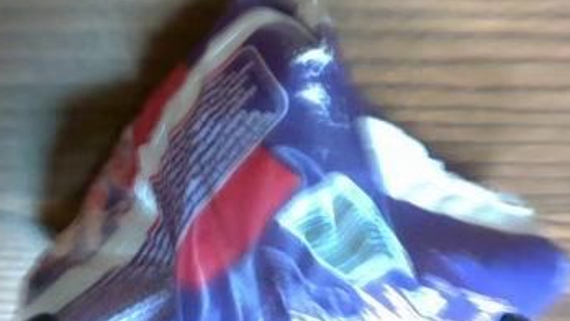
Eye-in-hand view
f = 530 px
Question: What is the distance between the camera and the spot at (x=416, y=295), in centimeters? Leave out the unit.
Answer: 14.0

Question: Judge whether the spot at (x=294, y=63) lies more than 5cm away from the camera. (Y/N)
Answer: Y

Question: Calculate the distance from the spot at (x=552, y=274) to the spot at (x=536, y=107). (Unit: centimeters) Leave out the unit.
Answer: 6.6

